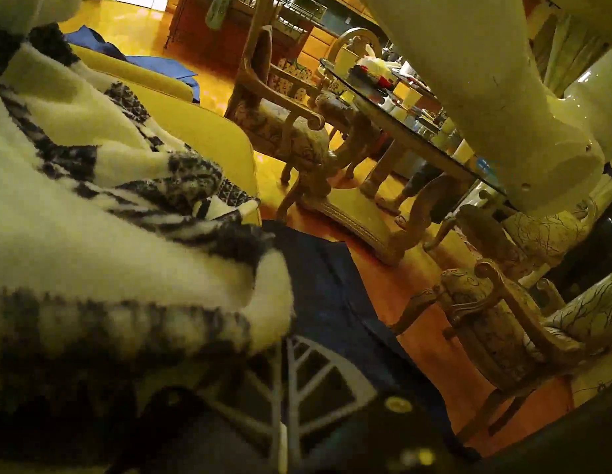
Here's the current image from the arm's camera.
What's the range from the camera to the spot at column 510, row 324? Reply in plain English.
In camera coordinates, the spot at column 510, row 324 has a depth of 41.2 in.
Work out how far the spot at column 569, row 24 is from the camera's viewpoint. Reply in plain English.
Relative to the camera, the spot at column 569, row 24 sits at a depth of 106.7 in.
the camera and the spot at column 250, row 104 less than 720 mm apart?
no
